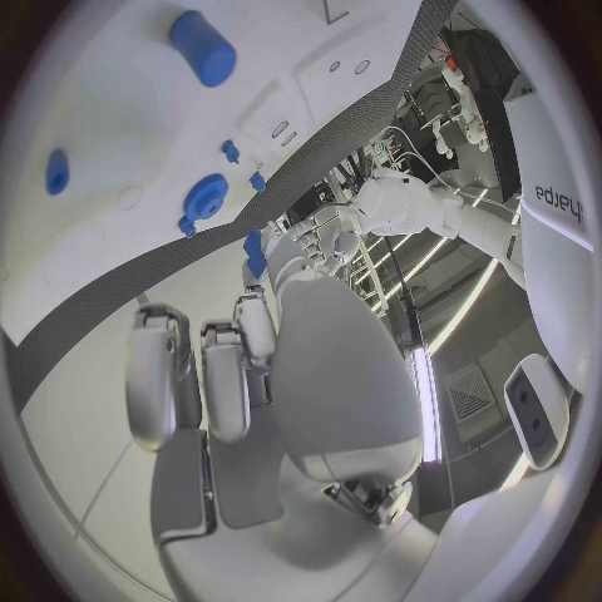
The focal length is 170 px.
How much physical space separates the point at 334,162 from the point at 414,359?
68.7 cm

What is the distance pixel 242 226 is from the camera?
0.465m

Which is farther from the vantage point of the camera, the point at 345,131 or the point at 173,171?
the point at 345,131

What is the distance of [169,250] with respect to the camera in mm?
238

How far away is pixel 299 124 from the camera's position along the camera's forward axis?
18.0cm

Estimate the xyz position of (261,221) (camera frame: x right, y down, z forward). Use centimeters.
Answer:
(-12.2, -22.7, 57.1)

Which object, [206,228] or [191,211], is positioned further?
[206,228]

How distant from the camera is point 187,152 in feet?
0.355

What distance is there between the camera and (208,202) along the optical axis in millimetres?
173

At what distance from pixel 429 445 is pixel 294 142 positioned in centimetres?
76.5

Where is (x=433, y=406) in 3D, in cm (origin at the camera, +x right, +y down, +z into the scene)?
(49.5, 30.5, 44.9)

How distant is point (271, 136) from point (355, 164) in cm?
71.7

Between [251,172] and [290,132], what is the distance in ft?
0.258

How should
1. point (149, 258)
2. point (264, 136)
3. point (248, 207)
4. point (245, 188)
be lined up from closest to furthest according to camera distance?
point (264, 136) < point (149, 258) < point (245, 188) < point (248, 207)

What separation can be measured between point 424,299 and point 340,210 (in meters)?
4.432

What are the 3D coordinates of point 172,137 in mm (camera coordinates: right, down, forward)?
(-91, -98, 83)

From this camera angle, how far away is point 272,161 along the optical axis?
244mm

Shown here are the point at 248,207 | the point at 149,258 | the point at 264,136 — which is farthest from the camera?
the point at 248,207

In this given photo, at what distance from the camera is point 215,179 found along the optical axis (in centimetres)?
16.5

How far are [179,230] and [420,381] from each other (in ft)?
2.628

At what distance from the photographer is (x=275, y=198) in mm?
452

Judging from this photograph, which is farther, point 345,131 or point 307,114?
point 345,131

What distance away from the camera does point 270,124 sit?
0.482 feet
